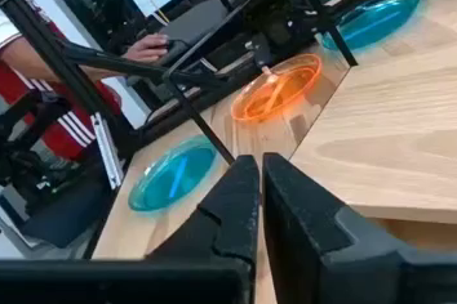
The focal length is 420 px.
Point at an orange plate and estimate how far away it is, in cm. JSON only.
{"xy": [271, 92], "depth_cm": 67.7}
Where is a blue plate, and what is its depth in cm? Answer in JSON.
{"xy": [174, 175], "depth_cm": 62.3}
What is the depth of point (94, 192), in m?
0.857
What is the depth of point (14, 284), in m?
0.035
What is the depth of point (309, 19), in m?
0.740
